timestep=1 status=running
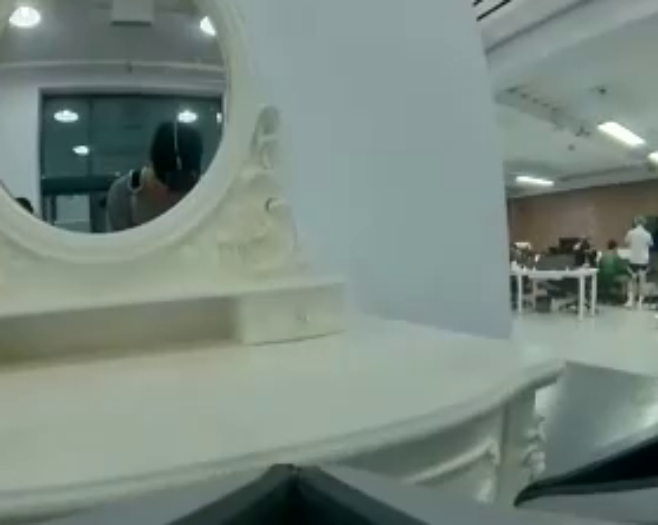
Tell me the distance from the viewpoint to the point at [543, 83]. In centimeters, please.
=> 341.9
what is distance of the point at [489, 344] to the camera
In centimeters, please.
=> 45.2
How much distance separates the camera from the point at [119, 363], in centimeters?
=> 41.5
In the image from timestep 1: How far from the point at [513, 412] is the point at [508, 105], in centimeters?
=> 424.4
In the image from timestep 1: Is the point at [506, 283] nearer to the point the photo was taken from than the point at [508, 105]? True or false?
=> True
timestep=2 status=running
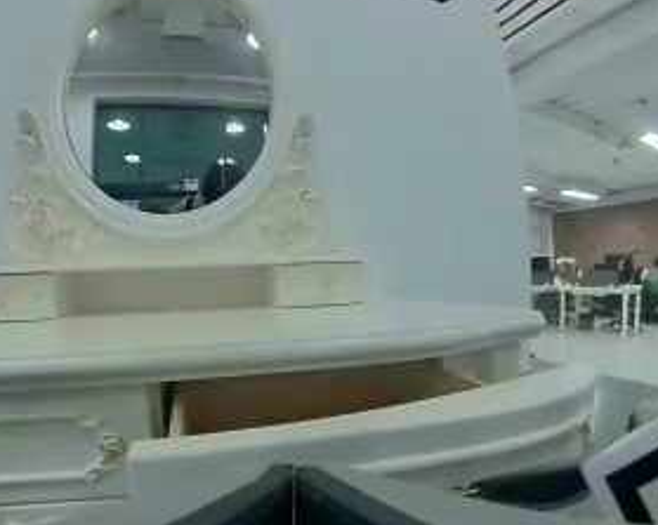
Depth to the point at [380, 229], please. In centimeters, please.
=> 84.3
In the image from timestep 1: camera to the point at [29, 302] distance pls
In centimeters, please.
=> 37.8
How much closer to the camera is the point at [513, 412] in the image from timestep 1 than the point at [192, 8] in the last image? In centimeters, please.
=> 36.0
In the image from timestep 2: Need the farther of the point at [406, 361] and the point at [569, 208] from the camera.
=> point at [569, 208]
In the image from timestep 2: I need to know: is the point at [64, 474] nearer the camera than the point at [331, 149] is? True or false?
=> True
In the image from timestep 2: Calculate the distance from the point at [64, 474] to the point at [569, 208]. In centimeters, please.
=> 704.5
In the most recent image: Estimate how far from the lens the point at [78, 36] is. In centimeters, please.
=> 59.7
